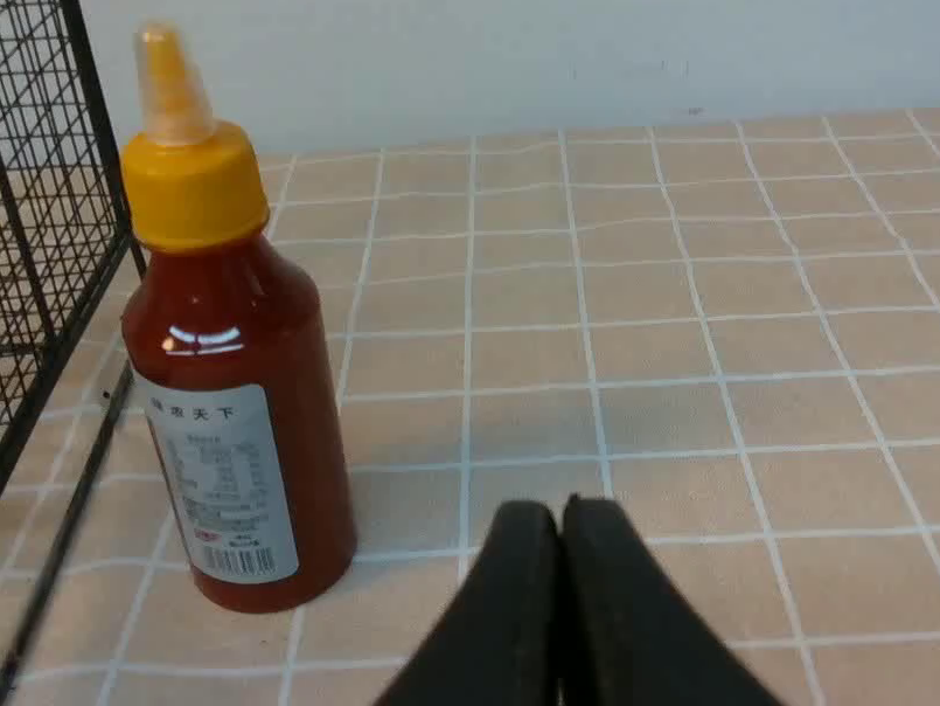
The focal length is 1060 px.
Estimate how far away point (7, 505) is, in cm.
35.2
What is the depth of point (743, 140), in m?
0.556
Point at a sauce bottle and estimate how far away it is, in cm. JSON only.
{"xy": [224, 336], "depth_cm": 26.2}
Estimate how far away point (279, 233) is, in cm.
49.3
